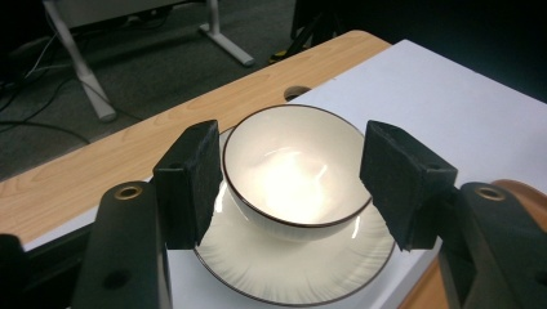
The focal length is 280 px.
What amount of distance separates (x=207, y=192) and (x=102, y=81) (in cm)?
167.9

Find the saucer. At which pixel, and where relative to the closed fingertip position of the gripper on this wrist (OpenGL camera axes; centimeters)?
(303, 271), offset (1.9, -9.6, -11.1)

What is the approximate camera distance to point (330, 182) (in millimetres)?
266

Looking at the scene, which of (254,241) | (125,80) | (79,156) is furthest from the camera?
(125,80)

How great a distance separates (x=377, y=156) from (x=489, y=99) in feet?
1.354

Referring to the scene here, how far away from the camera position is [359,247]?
22.8 centimetres

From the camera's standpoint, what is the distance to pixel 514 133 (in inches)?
13.97

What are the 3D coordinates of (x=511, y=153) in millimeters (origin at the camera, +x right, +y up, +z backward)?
(283, 1, -330)

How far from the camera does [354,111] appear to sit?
361mm

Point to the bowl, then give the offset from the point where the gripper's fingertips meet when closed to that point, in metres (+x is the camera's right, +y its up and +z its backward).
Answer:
(293, 169), offset (0.015, -0.019, -0.171)

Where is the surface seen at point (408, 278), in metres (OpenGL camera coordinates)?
(0.109, -0.101, -0.226)

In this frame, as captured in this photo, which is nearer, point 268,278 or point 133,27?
point 268,278

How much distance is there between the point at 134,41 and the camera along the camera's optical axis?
1.741 metres

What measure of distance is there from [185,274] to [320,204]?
0.421 ft

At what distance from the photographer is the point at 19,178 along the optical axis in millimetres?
288

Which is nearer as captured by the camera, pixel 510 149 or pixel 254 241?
pixel 254 241

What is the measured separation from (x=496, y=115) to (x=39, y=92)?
71.18 inches

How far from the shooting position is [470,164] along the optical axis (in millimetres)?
316

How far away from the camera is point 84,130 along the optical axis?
124.7cm
